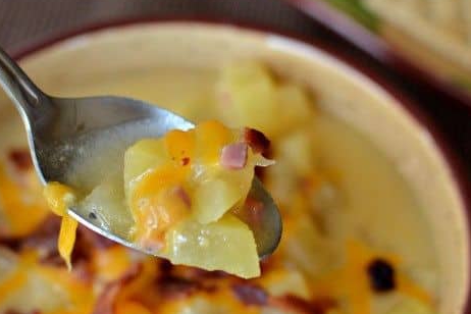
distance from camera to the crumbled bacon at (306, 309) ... 30.7 centimeters
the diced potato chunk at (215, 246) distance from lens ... 27.3 centimeters
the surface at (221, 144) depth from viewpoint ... 27.6 centimeters
